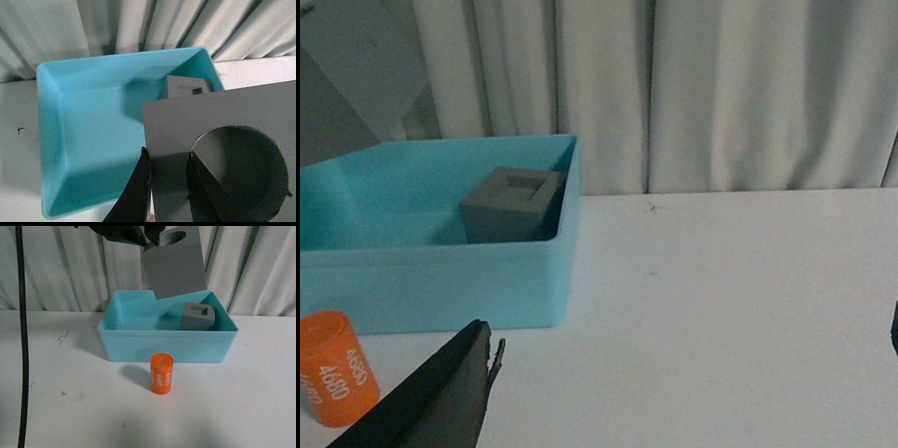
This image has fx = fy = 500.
<question>What distance is pixel (x=373, y=430) from the camera at?</question>
<answer>~7.3 centimetres</answer>
<question>Taking depth into account, what's the distance between pixel (x=787, y=393) and pixel (x=310, y=439)?</question>
<answer>~37.4 centimetres</answer>
<question>is the camera less than 40 centimetres away from pixel (x=545, y=211)
Write 1 for yes and 0 for no.</question>
<answer>0</answer>
<question>How much more depth does pixel (x=787, y=393) have than pixel (x=423, y=432)?</question>
<answer>~32.3 centimetres</answer>
<question>What's the depth to pixel (x=310, y=439)?</question>
<answer>~39.5 centimetres</answer>
